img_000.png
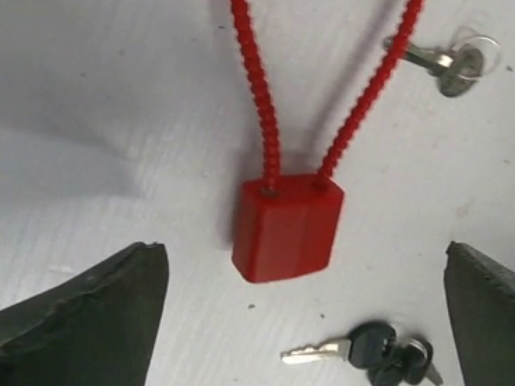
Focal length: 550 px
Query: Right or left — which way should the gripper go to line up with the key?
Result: Right.
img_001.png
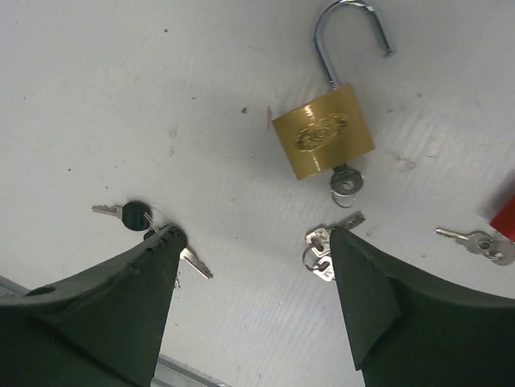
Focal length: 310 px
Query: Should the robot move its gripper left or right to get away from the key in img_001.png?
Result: Right.
